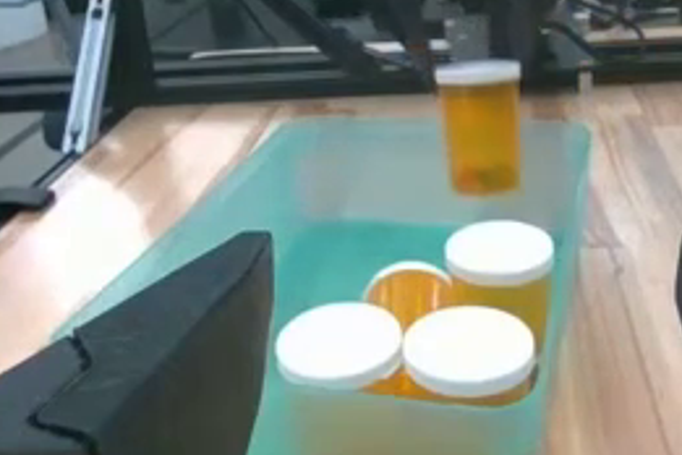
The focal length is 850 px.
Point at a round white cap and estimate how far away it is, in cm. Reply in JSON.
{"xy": [466, 351], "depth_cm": 28.5}
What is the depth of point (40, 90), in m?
0.815
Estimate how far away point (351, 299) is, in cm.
45.4
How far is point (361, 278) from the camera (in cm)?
47.3
